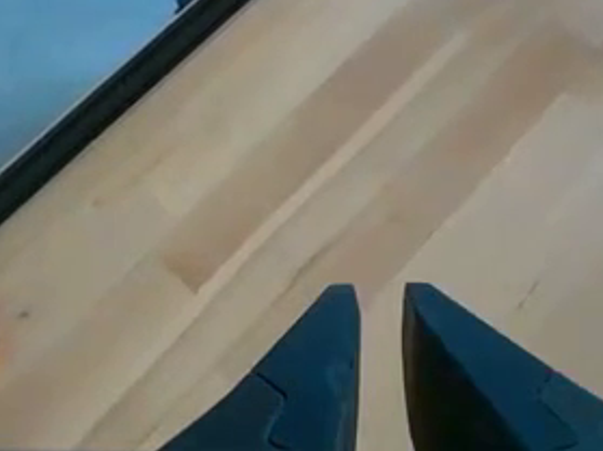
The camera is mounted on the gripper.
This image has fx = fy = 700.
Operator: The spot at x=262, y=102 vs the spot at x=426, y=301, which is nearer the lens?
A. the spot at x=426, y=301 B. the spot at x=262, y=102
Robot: A.
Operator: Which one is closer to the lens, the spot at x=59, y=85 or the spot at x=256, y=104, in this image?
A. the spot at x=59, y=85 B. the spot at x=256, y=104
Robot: B.
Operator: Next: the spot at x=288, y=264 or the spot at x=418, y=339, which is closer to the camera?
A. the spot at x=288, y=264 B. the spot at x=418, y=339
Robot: B.
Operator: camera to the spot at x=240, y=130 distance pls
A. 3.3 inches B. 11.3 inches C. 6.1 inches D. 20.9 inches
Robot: D.
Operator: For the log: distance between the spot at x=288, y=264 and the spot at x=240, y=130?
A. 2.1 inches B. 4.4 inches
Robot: B.
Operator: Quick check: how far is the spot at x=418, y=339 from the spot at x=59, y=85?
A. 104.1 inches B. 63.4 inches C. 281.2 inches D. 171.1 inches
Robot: B.
